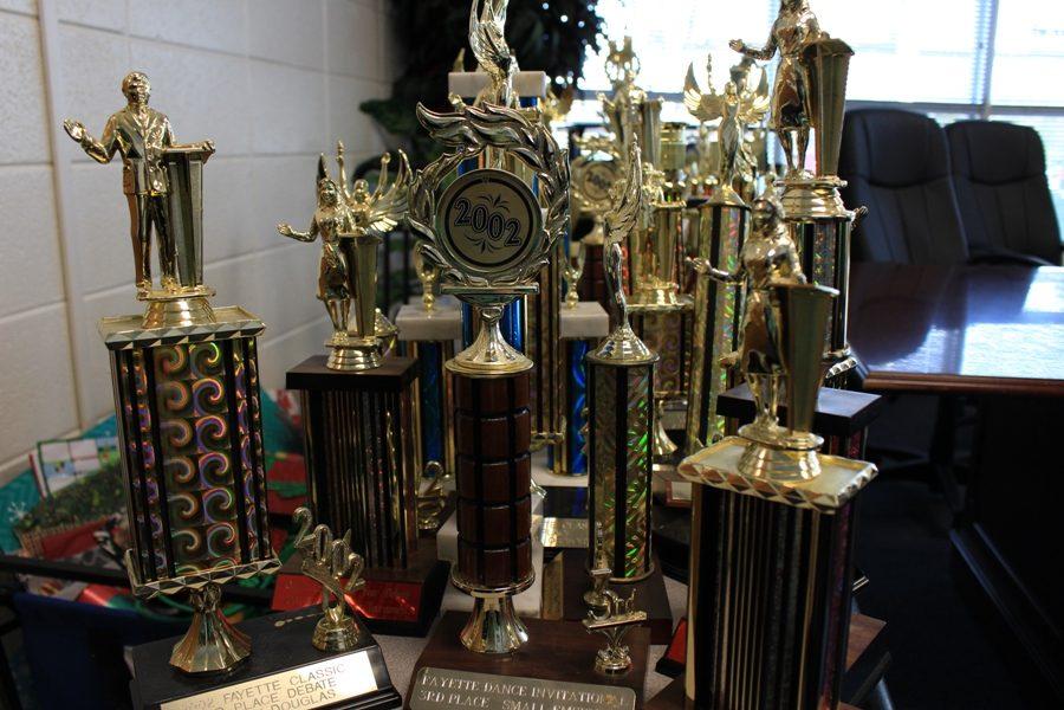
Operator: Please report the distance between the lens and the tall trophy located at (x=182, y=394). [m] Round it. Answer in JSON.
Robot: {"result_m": 0.78}
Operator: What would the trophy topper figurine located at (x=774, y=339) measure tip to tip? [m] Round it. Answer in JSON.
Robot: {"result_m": 0.15}
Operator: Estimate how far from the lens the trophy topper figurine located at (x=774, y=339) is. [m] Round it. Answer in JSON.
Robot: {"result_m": 0.72}
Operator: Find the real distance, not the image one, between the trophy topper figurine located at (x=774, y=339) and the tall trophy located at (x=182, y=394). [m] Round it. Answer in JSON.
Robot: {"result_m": 0.34}
